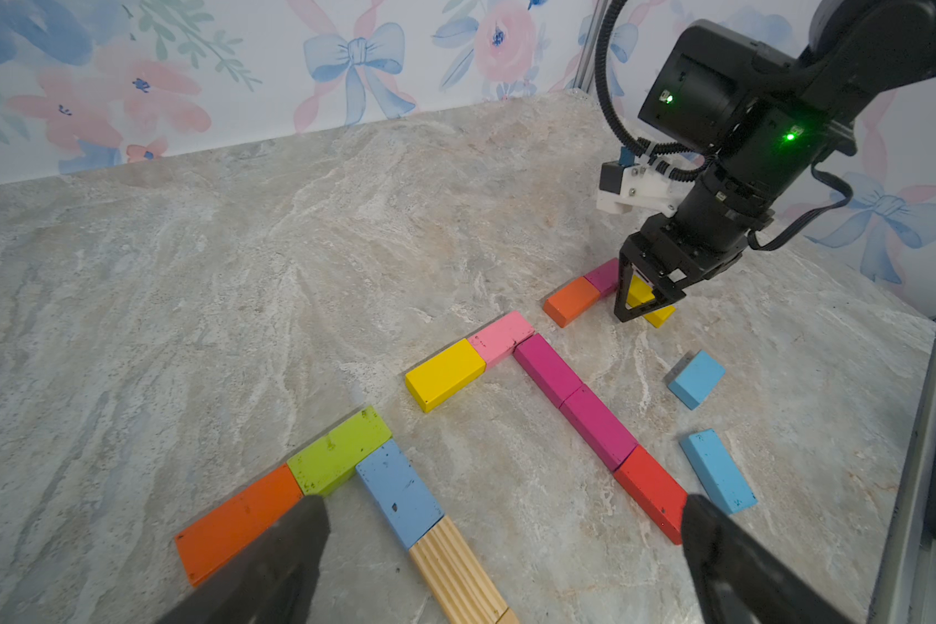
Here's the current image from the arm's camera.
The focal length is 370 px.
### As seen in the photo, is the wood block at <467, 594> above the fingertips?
No.

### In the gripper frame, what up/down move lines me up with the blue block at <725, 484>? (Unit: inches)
Move the gripper 6.5 inches down.

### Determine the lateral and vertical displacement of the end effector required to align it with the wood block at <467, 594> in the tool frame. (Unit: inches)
It's 0.9 inches left and 6.0 inches down in the gripper's frame.

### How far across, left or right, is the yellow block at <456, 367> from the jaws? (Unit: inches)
Estimate: 1.6 inches left.

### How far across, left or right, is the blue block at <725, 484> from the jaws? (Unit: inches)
Estimate: 6.8 inches right.

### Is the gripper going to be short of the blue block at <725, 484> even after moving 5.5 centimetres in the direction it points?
Yes

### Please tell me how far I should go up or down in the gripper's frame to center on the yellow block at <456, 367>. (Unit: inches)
The gripper should go 3.9 inches down.

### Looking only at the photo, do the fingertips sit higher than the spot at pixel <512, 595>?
Yes.

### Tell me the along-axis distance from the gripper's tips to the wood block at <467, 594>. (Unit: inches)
About 2.2 inches, forward only.

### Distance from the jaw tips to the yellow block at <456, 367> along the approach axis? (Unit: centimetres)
Approximately 18.6 centimetres.

